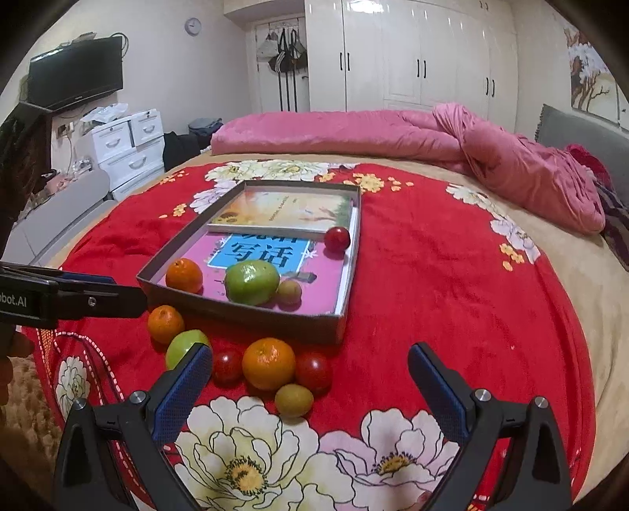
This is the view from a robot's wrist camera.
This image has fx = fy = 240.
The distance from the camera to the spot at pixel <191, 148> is 144.0 cm.
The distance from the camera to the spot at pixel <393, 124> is 70.1 cm.
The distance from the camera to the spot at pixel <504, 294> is 21.9 cm.
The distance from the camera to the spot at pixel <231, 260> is 28.5 cm.
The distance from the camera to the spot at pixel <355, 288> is 24.5 cm.
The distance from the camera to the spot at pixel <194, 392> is 8.6 cm.
